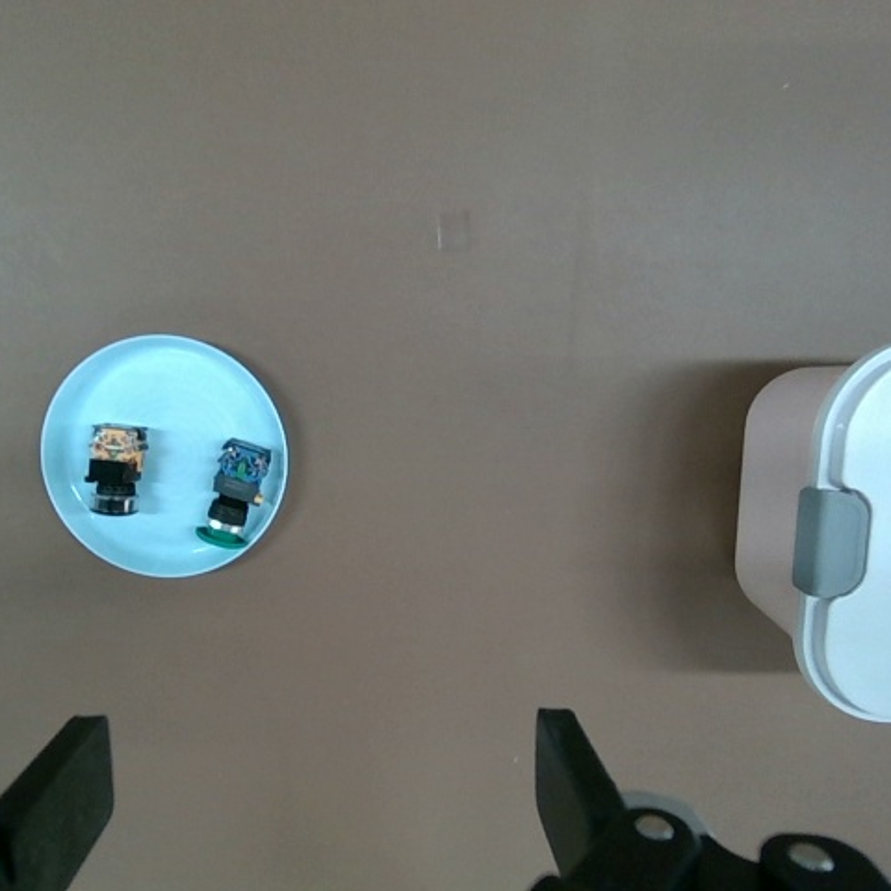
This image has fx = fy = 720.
Checking: how far is the plate at (179,388) from my camera right now (inches)? Roughly is fine. Reply in plain English.
About 22 inches.

Does the hand have to go higher or lower in its camera image to point at the plate at (179,388)? Reply in plain English.
Shift up, then it points at the plate at (179,388).

For the plate at (179,388), what's the left/right correction for the gripper (inches)? Roughly is fine. Reply in plain English.
I'd say 5 inches left.

